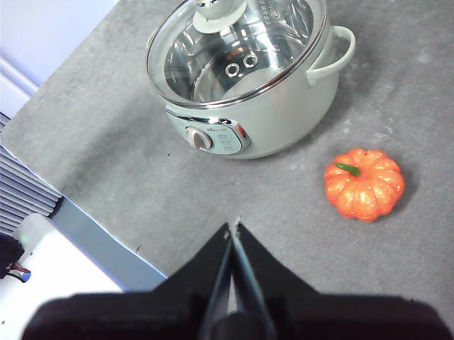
Question: Along the approach vector, what's the offset from the TCP to the pumpkin located at [365, 183] (inches)?
Answer: 7.7

Question: What's the horizontal offset of the pumpkin located at [365, 183] from the tool tip in this view (inches)?
Answer: right 5.6

